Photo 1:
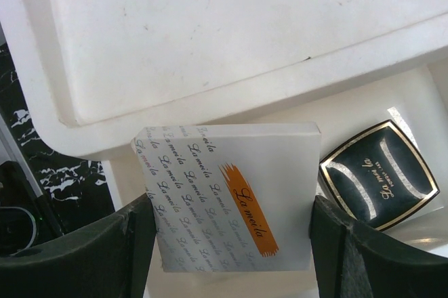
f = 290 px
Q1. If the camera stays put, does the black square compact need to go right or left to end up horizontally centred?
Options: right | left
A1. left

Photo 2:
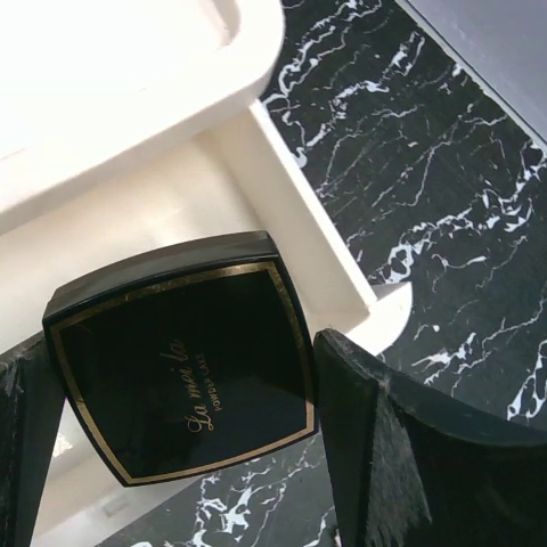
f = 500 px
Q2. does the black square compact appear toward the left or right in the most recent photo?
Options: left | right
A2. left

